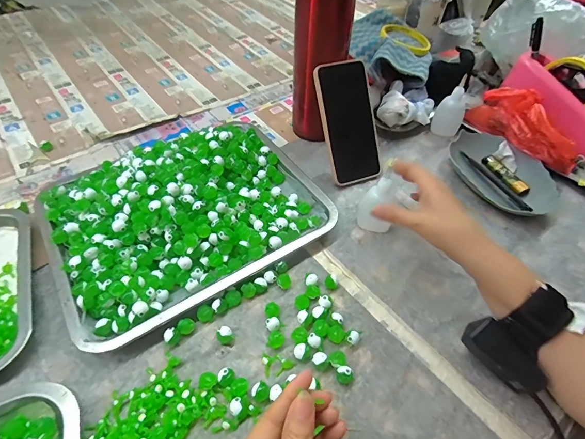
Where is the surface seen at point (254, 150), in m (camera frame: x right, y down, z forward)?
(-0.053, -0.099, 0.492)

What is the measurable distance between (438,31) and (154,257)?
2.153ft

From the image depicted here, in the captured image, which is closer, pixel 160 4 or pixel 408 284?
pixel 408 284

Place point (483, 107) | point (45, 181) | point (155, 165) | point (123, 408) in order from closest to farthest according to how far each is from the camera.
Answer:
point (123, 408)
point (155, 165)
point (45, 181)
point (483, 107)

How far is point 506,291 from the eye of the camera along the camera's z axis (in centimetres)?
32.5

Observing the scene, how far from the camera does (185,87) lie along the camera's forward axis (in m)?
0.645

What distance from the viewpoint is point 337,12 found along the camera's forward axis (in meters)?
0.433

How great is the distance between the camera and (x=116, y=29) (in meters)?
0.776

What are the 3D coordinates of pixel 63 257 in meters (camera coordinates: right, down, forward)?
(-0.252, 0.042, 0.393)

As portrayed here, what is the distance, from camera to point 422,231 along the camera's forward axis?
0.362 m

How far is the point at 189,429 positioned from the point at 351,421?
13.9 cm

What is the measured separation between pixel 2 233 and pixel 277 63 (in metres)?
0.545

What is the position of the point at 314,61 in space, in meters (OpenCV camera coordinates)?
(0.031, -0.219, 0.475)

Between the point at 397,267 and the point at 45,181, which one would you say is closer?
the point at 397,267

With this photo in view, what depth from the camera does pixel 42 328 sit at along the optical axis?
35.7 centimetres

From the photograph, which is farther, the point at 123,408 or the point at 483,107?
the point at 483,107

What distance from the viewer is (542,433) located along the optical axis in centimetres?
30.0

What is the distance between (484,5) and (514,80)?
404mm

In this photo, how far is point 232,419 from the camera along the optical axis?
0.304 m

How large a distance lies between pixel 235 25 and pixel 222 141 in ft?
1.645

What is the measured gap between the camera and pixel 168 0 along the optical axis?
90.3 centimetres

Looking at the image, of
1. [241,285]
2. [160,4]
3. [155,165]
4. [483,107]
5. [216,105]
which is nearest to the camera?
[241,285]

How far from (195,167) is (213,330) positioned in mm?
197
